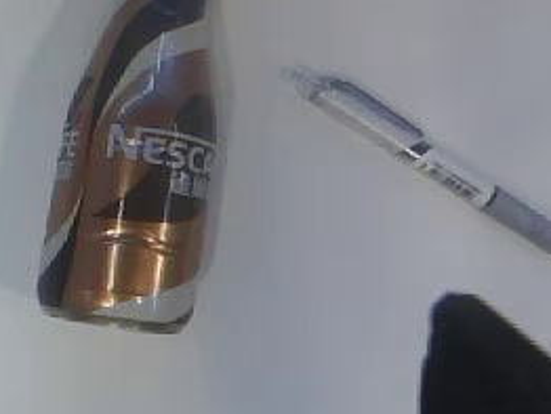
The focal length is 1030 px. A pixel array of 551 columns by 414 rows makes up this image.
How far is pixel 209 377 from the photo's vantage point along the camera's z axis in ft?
1.365

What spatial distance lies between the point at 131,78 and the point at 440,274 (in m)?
0.158

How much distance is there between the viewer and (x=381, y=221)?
433 mm

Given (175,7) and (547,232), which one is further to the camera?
(547,232)

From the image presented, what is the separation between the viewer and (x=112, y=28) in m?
0.374

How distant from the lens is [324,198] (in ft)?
1.403

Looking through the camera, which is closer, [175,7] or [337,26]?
[175,7]

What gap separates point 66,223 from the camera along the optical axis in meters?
0.359

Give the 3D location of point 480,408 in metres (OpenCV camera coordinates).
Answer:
(0.020, 0.019, 0.108)

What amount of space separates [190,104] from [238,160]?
60 millimetres

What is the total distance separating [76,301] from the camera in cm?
35.2

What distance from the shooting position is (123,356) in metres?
0.408

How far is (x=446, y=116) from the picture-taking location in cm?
44.0

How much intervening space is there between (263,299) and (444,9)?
0.471ft

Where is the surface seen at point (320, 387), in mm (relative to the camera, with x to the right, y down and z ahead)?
(17, 71, 426)

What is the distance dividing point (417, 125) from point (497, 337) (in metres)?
0.331

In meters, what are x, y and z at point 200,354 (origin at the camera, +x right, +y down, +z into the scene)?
(-0.030, 0.058, 0.415)

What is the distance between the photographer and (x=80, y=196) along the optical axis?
1.172 feet

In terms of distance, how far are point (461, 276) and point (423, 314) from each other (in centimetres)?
2.2

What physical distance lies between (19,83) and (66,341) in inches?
4.05
